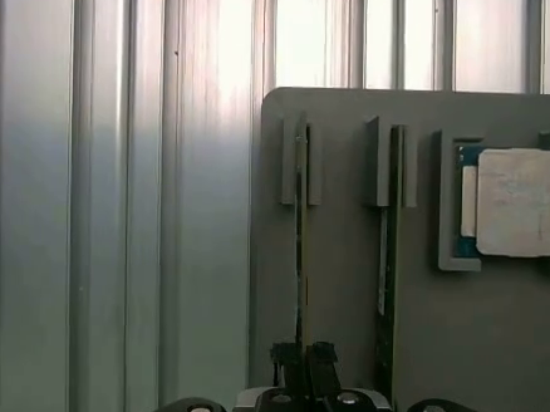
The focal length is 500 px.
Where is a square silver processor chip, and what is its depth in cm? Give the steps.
Pixel: (528, 187)
Endpoints: (528, 150), (528, 256)
Size in pixels = 256 - 150 = 106 px
Physical size ≈ 4.3 cm
Distance = focal length × physical size / size in pixels = 500 × 4.3 / 106 = 20.3 cm
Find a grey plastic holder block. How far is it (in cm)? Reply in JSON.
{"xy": [519, 341], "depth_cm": 21.0}
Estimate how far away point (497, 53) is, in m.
0.22
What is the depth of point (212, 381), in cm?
21.6
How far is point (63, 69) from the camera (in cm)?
21.7
